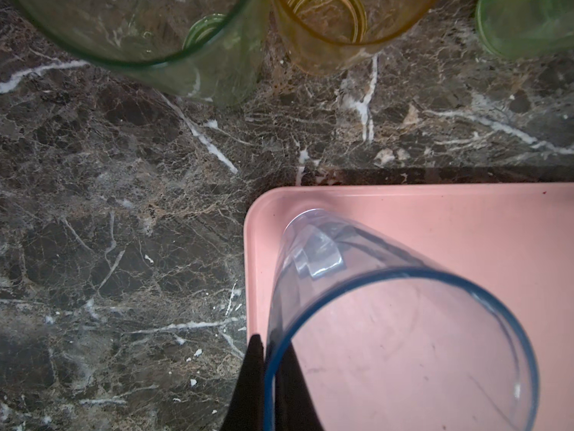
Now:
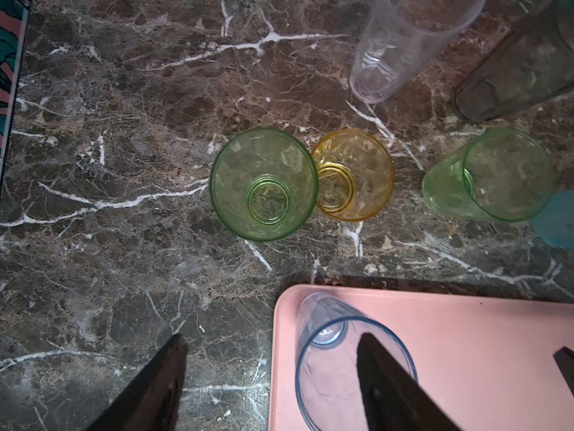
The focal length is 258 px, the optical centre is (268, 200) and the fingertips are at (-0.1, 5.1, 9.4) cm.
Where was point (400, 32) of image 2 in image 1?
out of view
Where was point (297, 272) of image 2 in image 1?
[275, 171]
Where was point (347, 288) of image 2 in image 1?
[348, 188]
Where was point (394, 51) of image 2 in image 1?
out of view
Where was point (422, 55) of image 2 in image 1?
out of view
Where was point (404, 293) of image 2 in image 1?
[434, 187]
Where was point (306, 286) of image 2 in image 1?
[288, 189]
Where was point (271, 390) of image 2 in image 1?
[249, 324]
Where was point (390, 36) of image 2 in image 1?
out of view
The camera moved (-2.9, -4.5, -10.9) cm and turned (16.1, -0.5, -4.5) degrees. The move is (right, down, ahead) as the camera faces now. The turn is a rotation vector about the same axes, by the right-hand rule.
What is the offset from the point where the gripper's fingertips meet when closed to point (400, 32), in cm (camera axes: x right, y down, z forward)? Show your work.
Same point in image 1: out of view, so can't triangulate
Depth by eye ≈ 21.9 cm
Right of the camera ≈ 11.2 cm
Down from the camera ≈ -13.3 cm
From the fingertips = (right, down, depth) - fingertips = (11.2, -13.3, 21.9) - (-0.1, 5.1, 9.4) = (11.3, -18.4, 12.5) cm
If I closed now, would that point be between the fingertips? no
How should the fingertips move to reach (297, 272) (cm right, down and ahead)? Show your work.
Same point in image 1: (275, 171)
Lens distortion: small, but non-square pixels can throw off triangulation
Depth by eye ≈ 32.4 cm
Right of the camera ≈ 3.6 cm
Down from the camera ≈ 8.4 cm
From the fingertips = (right, down, depth) - fingertips = (3.6, 8.4, 32.4) - (-0.1, 5.1, 9.4) = (3.7, 3.3, 23.0) cm
If I closed now, would that point be between the fingertips? no
